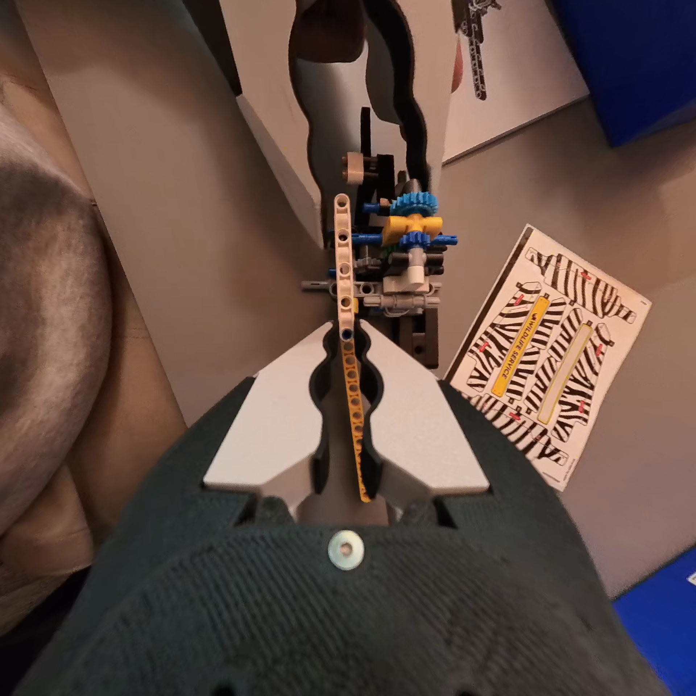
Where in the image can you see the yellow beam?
[354, 395]

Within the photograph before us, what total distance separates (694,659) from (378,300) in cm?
24.3

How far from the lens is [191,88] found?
178 mm

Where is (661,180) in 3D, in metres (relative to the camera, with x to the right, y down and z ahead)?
(0.226, -0.121, 0.211)

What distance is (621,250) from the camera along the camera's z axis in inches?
8.08

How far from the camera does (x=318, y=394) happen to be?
0.10 metres

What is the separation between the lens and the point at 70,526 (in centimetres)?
17.8

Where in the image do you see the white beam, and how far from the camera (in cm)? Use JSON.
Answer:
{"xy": [344, 263], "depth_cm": 14.2}

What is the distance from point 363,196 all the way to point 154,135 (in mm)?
134

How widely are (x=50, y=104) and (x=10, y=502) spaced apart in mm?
228

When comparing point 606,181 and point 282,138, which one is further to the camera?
point 606,181

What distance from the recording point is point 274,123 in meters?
0.11

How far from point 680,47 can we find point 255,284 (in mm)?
265

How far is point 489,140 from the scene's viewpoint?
0.20 meters

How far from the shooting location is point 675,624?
0.541ft

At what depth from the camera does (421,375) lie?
9.6cm

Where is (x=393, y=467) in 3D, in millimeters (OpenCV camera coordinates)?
(11, 28, 68)

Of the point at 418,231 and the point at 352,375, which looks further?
the point at 352,375

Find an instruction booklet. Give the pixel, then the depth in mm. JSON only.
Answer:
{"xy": [508, 75], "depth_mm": 198}

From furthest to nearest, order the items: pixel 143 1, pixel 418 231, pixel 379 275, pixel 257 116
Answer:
pixel 143 1
pixel 379 275
pixel 418 231
pixel 257 116

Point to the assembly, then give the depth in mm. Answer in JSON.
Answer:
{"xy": [406, 241], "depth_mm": 133}
